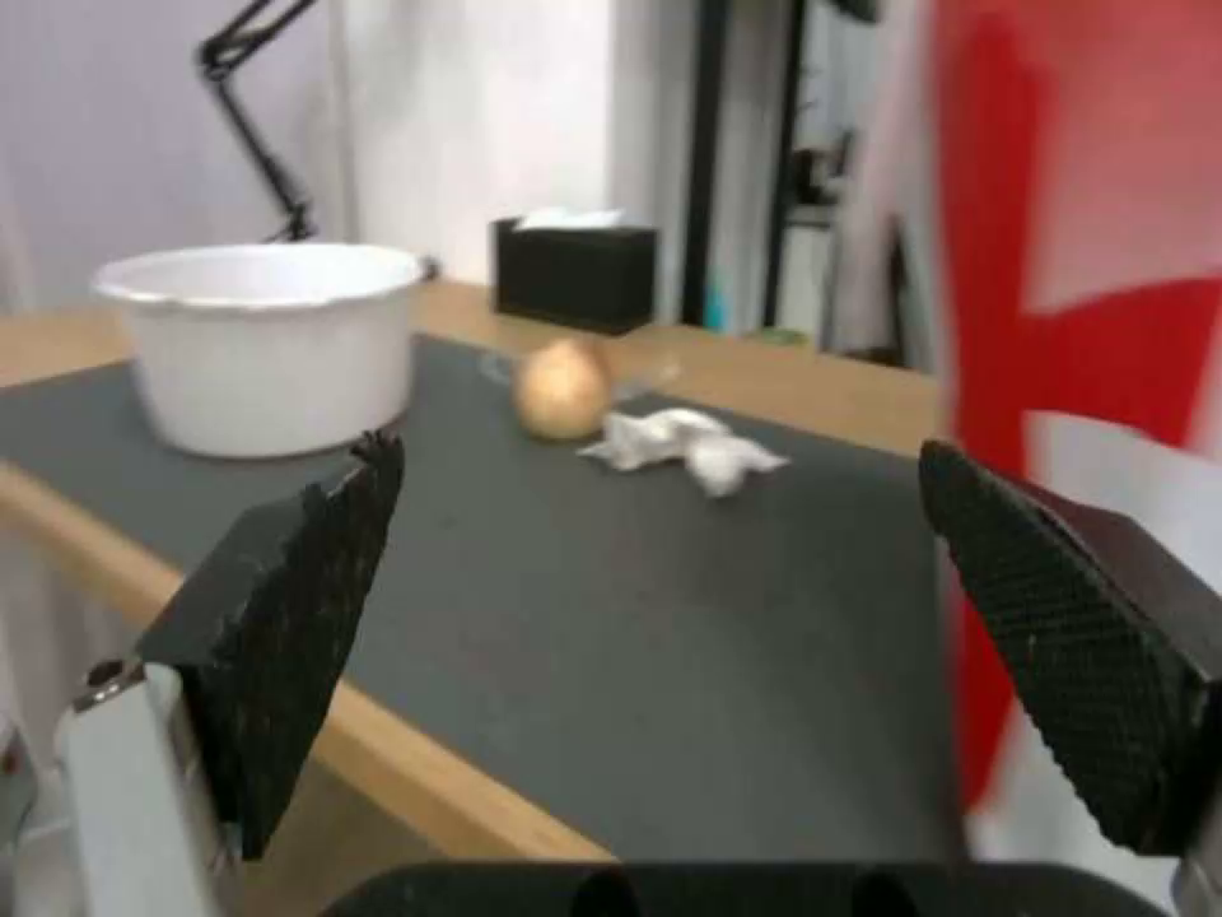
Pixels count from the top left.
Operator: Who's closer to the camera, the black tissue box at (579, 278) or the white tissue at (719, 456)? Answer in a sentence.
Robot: Comparing the black tissue box at (579, 278) with the white tissue at (719, 456), the nearer to the camera is the white tissue.
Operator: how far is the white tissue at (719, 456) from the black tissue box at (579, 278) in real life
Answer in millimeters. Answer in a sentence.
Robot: Taking depth into account, the black tissue box at (579, 278) and the white tissue at (719, 456) are 428 millimeters apart.
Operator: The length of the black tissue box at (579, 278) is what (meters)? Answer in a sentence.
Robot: The longest side of the black tissue box at (579, 278) is approximately 0.226 meters.
